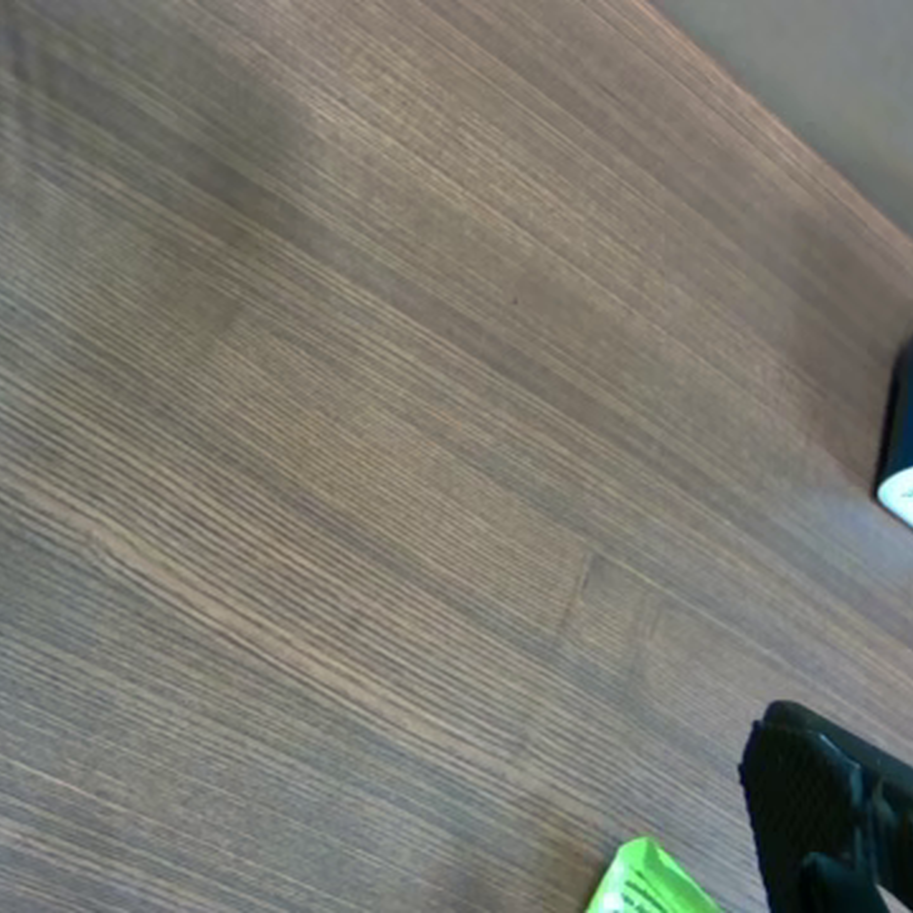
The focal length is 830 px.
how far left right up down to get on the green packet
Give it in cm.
It needs 10.3 cm to the right and 17.1 cm down.

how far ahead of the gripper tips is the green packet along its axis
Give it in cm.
11.4 cm or so.

